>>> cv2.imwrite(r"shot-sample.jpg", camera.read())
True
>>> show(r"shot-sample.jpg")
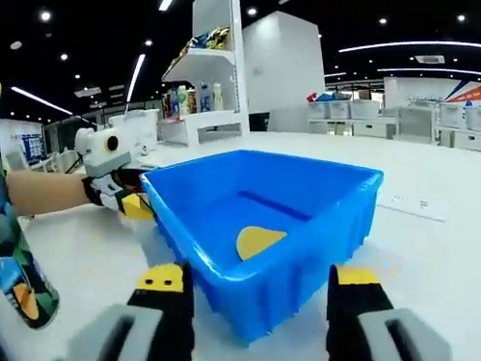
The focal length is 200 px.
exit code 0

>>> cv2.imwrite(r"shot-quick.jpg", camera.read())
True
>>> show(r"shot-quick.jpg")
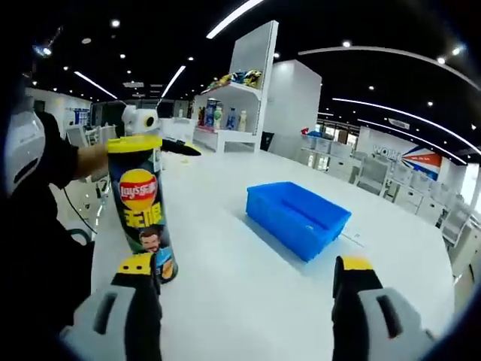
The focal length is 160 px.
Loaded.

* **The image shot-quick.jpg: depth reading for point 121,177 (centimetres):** 11.9
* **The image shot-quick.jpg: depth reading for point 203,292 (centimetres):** 18.9
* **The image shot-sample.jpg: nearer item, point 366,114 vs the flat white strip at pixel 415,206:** flat white strip at pixel 415,206
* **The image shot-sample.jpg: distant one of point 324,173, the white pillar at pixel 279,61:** white pillar at pixel 279,61
